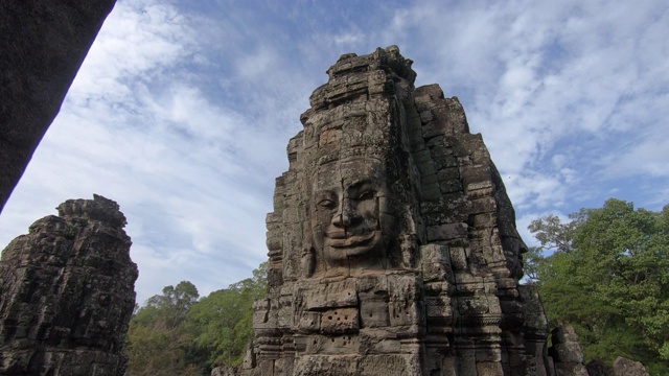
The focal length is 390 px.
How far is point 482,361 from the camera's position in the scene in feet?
15.1

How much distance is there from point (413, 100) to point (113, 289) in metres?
7.67

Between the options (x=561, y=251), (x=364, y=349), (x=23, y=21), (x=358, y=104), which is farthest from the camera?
(x=561, y=251)

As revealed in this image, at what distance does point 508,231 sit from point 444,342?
2251mm

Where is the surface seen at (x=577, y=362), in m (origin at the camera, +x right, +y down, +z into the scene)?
(3.14, 2.26, 5.10)

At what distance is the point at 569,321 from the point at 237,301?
2050 cm

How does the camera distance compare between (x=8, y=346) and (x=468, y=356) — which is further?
(x=8, y=346)

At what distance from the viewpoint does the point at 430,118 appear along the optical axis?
663cm

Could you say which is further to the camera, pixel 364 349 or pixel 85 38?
pixel 364 349

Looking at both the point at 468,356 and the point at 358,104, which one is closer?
the point at 468,356

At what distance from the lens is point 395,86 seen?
20.9ft

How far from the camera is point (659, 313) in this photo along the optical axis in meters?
13.0

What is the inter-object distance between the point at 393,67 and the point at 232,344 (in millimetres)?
22586

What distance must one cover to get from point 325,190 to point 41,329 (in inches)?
265

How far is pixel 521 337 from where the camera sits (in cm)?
498

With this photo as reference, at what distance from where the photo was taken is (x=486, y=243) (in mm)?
5430

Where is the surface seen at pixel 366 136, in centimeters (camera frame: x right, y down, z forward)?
(42, -69, 524)

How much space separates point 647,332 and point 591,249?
333cm

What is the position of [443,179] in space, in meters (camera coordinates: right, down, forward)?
(1.68, -0.14, 6.08)

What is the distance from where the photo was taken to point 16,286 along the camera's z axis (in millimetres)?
7859

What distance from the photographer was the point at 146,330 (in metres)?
28.8

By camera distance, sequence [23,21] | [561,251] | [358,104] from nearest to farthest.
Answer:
[23,21], [358,104], [561,251]

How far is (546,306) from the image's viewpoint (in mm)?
15320
